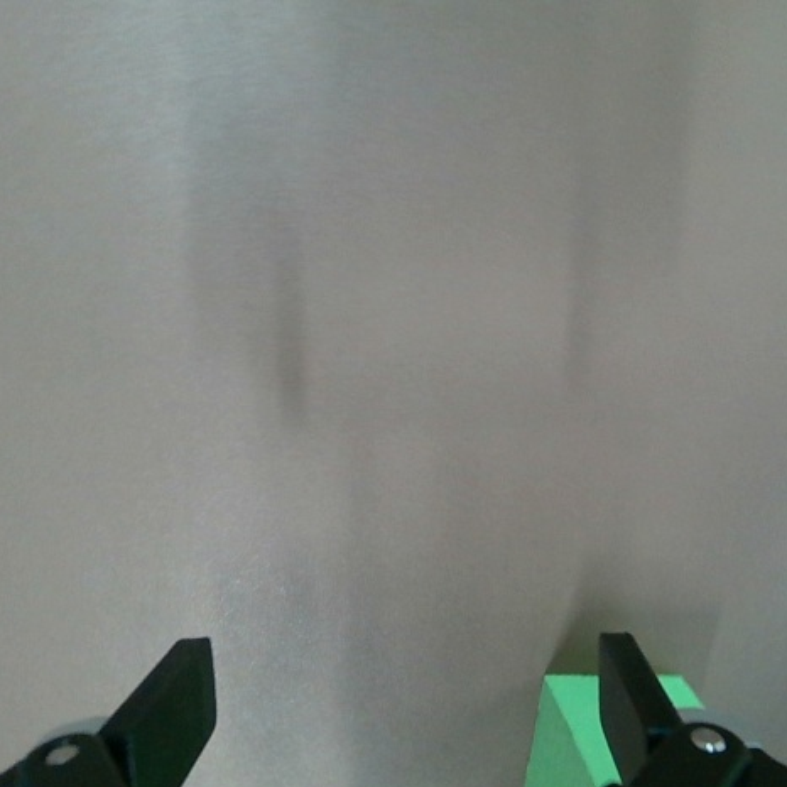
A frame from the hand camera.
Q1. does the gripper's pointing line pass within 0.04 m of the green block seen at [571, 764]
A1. no

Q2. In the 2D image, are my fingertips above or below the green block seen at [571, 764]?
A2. above

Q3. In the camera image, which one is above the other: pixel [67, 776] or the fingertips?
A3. the fingertips

